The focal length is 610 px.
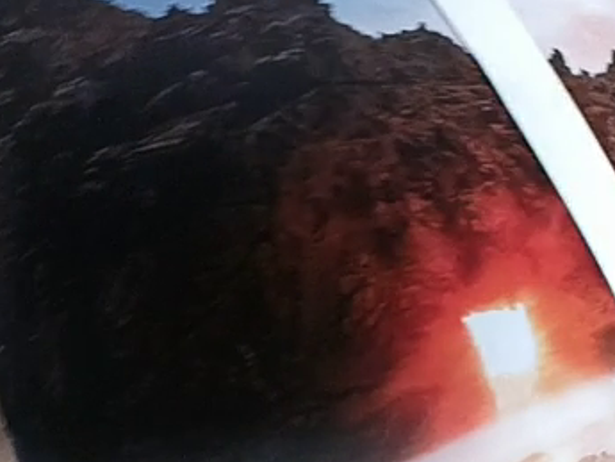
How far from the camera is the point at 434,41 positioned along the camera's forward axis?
0.192 m

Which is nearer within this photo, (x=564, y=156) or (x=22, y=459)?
(x=22, y=459)

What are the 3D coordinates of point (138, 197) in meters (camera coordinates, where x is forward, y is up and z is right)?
(0.166, 0.010, -0.047)

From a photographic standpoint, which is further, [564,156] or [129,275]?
[564,156]

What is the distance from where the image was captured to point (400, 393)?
171 mm

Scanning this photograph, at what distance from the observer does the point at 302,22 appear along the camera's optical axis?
0.604ft

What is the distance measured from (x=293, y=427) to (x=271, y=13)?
12.4cm

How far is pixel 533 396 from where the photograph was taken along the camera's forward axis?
17.9cm

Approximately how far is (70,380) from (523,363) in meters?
0.135

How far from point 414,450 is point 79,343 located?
101 millimetres

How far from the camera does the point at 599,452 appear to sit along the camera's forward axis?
18.0 cm

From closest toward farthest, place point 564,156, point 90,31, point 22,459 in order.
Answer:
point 22,459
point 90,31
point 564,156

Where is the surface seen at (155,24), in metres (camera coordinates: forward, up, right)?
(0.175, 0.063, -0.045)

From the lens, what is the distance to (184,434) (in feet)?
0.519

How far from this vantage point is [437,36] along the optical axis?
7.56 inches

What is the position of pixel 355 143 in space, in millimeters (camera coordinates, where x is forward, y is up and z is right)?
(181, 26, 14)

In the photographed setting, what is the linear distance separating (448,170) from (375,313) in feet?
0.164

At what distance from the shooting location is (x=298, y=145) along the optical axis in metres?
0.177

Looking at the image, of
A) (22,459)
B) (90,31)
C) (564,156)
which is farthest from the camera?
(564,156)

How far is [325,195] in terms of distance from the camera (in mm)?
176

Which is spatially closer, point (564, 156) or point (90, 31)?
point (90, 31)

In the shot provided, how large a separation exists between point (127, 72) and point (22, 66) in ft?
0.107

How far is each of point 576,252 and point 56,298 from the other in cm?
16.1
